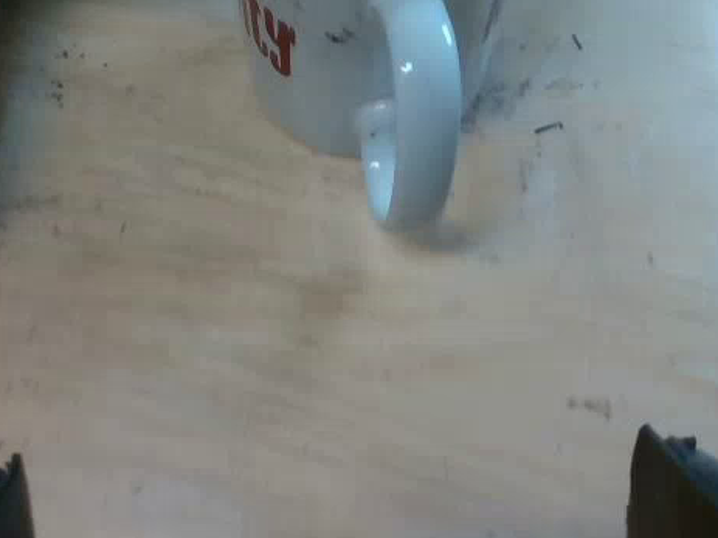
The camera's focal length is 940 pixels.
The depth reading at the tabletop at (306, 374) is 283 mm.
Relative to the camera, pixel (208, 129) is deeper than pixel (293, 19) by 63 mm.
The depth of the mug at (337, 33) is 259 mm.
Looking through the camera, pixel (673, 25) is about 349 mm away.
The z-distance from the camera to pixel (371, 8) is 248 mm.
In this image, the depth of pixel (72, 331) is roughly 287 mm.
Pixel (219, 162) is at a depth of 317 mm.
